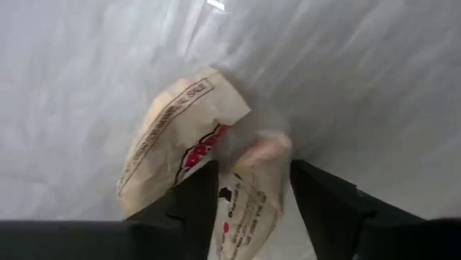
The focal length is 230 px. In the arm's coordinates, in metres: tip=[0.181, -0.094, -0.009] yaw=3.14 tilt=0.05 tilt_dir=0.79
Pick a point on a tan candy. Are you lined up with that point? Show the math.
Tan candy: pixel (181, 145)
Going straight down, the gripper lands at: (253, 173)
Offset right in the image ~ -0.028 m
Offset up in the image ~ 0.022 m
Image right, in the arm's axes = (cos(yaw), sin(yaw)) = (cos(3.14), sin(3.14)) = (-1.000, 0.002)
Image up, in the arm's axes = (-sin(yaw), cos(yaw)) = (-0.002, -1.000)
Move = offset right * image right + offset up * image up = -0.028 * (-1.000, 0.002) + 0.022 * (-0.002, -1.000) = (0.028, -0.022) m
Target = tip + move = (0.181, -0.094) + (0.028, -0.022) = (0.209, -0.116) m
Distance to move = sqrt(0.028**2 + (-0.022)**2) = 0.036 m
Lined up (within 0.02 m)? 0.036 >= 0.02, so no
